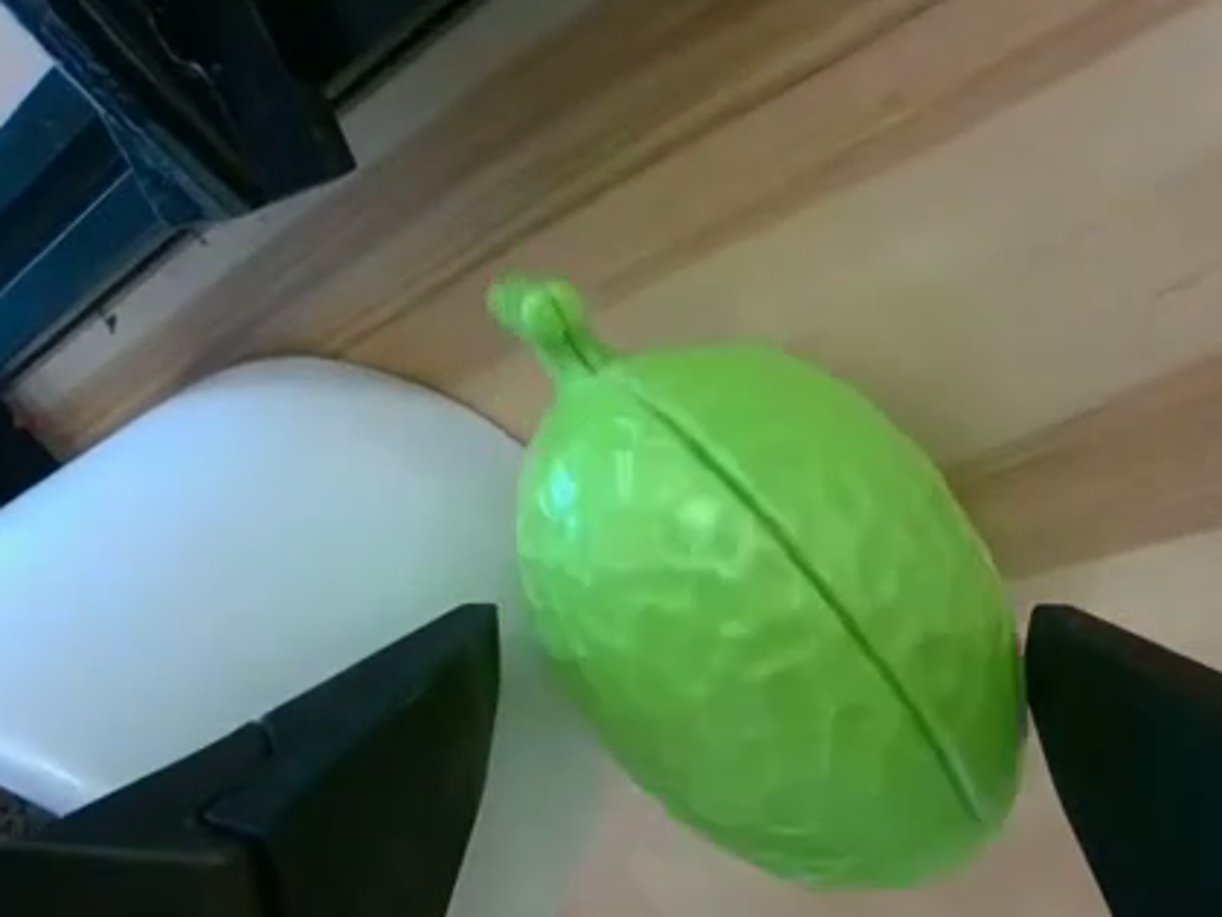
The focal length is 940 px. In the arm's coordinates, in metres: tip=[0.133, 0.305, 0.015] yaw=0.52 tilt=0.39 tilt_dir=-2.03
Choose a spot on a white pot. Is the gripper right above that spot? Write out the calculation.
White pot: pixel (198, 628)
Spot straight below the gripper: (785, 654)
Error right in the picture ≈ -0.058 m
Error up in the picture ≈ 0.009 m
Picture right, in the arm's axes = (cos(yaw), sin(yaw)) = (cos(0.52), sin(0.52)) = (0.868, 0.497)
Picture up, in the arm's axes = (-sin(yaw), cos(yaw)) = (-0.497, 0.868)
Move = error right · picture right + error up · picture up = -0.058 · (0.868, 0.497) + 0.009 · (-0.497, 0.868) = (-0.055, -0.021) m
New position = tip + move = (0.133, 0.305) + (-0.055, -0.021) = (0.078, 0.284) m
Distance to move = √((-0.055)² + (-0.021)²) = 0.059 m
Lined up (within 0.02 m)? 0.059 ≥ 0.02, so no
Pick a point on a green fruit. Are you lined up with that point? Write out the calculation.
Green fruit: pixel (767, 657)
Spot straight below the gripper: (785, 654)
Error right in the picture ≈ 0.002 m
Error up in the picture ≈ 0.014 m
Picture right, in the arm's axes = (cos(yaw), sin(yaw)) = (cos(0.52), sin(0.52)) = (0.868, 0.497)
Picture up, in the arm's axes = (-sin(yaw), cos(yaw)) = (-0.497, 0.868)
Move = error right · picture right + error up · picture up = 0.002 · (0.868, 0.497) + 0.014 · (-0.497, 0.868) = (-0.005, 0.013) m
New position = tip + move = (0.133, 0.305) + (-0.005, 0.013) = (0.128, 0.318) m
Distance to move = √((-0.005)² + 0.013²) = 0.014 m
Lined up (within 0.02 m)? 0.014 < 0.02, so yes
